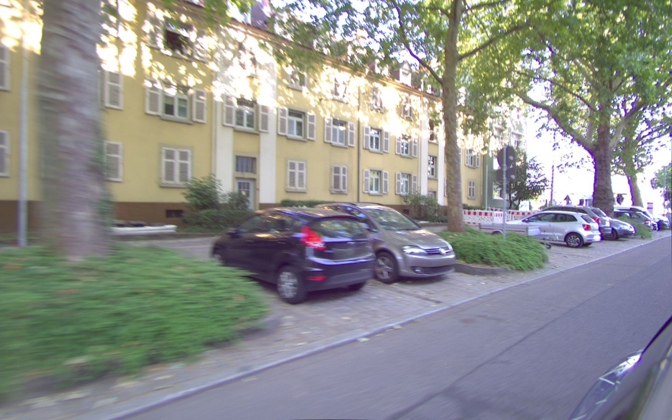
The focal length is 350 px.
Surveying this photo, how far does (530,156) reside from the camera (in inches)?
1292

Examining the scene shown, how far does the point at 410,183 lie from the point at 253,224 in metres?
22.4

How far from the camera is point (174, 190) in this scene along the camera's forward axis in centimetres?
1609

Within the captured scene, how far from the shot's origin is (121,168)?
14.7 metres

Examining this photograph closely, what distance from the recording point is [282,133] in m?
19.8

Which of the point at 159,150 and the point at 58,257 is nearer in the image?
the point at 58,257

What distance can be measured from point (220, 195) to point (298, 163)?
283 inches

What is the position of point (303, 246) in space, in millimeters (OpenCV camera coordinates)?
(-420, 589, 5216)

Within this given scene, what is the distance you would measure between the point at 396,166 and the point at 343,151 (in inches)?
211

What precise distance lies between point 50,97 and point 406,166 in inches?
976

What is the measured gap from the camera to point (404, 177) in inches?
1068

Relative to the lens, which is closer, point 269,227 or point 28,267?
point 28,267

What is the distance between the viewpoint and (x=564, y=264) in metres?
9.55

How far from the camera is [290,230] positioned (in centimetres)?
563

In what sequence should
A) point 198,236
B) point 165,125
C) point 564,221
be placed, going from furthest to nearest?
point 165,125
point 564,221
point 198,236

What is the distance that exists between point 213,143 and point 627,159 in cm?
3284

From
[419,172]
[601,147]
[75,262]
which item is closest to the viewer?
[75,262]

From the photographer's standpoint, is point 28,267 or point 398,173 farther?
point 398,173

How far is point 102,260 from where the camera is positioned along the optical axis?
4259 mm

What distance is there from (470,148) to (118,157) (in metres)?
29.1

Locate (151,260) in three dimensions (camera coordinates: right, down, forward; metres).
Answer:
(-2.42, 0.70, 4.67)

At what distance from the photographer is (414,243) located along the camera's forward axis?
6729 mm

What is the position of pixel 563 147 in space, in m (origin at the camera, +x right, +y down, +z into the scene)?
(22.16, -5.36, 33.14)
